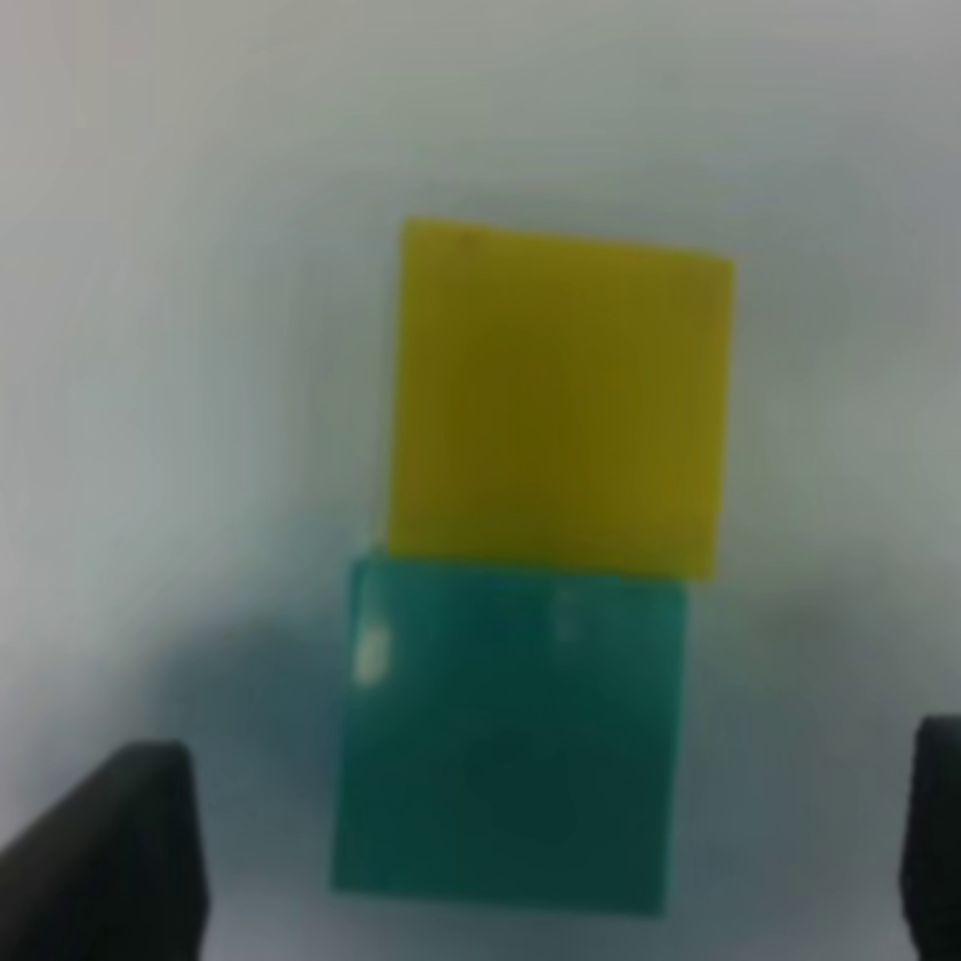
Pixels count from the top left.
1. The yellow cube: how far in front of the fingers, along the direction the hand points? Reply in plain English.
About 3.4 centimeters along the axis.
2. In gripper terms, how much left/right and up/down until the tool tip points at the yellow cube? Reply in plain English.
Roughly 0.4 centimeters right and 3.1 centimeters up.
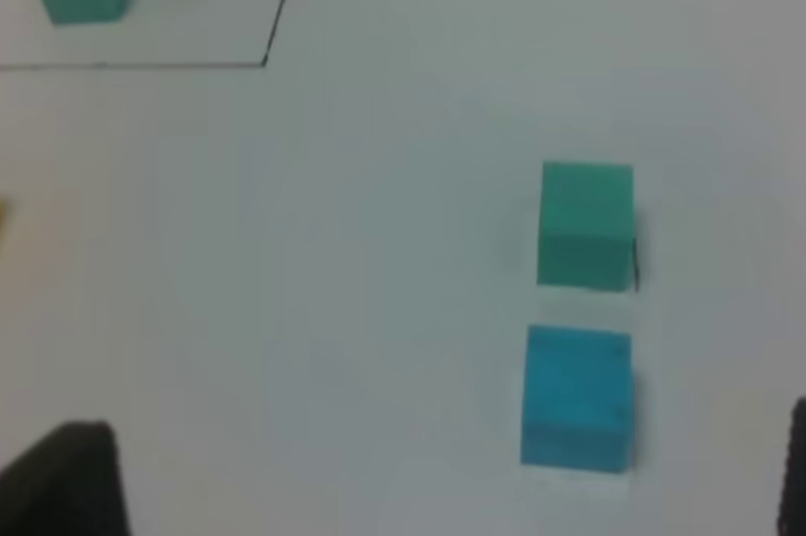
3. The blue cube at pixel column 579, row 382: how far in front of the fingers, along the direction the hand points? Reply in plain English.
About 20.9 centimeters along the axis.
